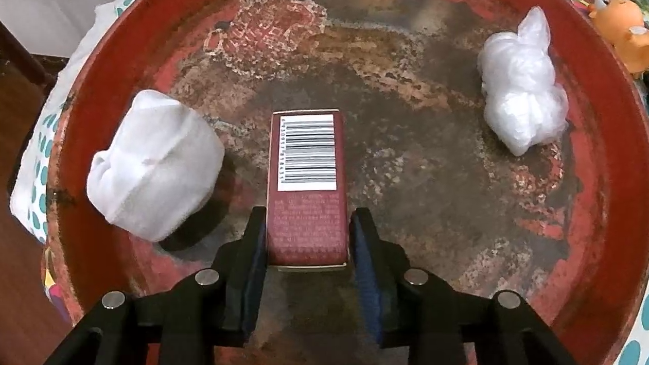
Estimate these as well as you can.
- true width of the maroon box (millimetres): 28
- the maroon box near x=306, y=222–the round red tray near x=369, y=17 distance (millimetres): 143
